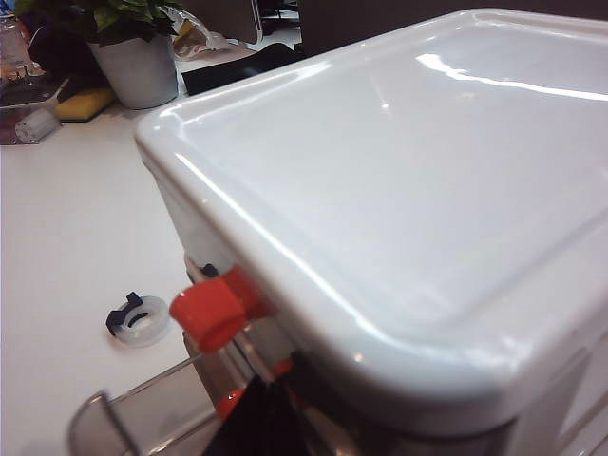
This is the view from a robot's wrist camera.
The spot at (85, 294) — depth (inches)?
Looks like 17.4 inches.
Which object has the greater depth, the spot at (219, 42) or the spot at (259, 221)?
the spot at (219, 42)
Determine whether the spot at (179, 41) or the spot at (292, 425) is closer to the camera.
The spot at (292, 425), it seems.
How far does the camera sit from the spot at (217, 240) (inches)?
Maybe 3.7 inches.
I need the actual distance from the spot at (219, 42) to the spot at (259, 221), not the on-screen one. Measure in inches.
~45.5 inches
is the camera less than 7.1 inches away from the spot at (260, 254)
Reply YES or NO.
YES
